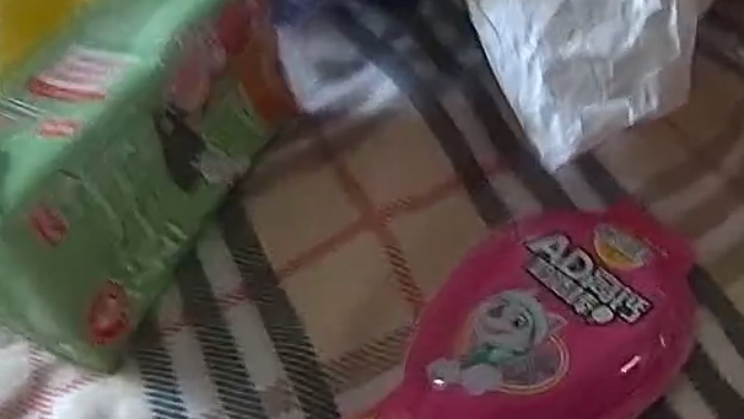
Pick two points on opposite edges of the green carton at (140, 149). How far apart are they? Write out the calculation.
Real size ≈ 5.4 cm
Opposite edges: (16, 63), (218, 204)
Size in the image = √((218 - 16)² + (204 - 63)²) = 246 px
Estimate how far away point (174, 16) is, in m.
0.149
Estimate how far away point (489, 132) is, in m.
0.171
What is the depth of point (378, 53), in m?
0.194
